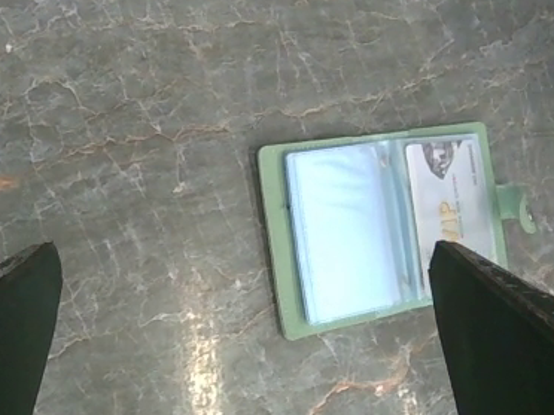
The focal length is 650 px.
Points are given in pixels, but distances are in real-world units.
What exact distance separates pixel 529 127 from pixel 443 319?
0.325m

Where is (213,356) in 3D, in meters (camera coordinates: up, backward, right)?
(-0.076, -0.332, -0.033)

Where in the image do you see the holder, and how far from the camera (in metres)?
[381,225], 0.367 metres

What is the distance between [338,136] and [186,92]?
0.092 meters

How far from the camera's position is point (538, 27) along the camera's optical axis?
440mm

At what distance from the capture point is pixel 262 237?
13.69 inches

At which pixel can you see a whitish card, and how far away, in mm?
(449,200), 388 mm

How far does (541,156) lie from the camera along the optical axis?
433 millimetres

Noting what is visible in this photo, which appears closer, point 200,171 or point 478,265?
point 478,265

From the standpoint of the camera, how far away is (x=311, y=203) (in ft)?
1.145

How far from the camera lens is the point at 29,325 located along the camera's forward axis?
0.126m

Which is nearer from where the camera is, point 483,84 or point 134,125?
point 134,125

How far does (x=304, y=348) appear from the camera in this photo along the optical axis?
1.162 ft

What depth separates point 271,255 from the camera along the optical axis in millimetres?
345

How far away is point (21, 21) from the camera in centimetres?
30.2

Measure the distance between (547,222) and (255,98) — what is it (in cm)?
21.7

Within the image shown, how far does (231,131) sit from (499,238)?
18.5 cm

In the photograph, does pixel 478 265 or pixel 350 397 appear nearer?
pixel 478 265

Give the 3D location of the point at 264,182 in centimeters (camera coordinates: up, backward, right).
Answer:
(1.4, -34.2, -0.7)
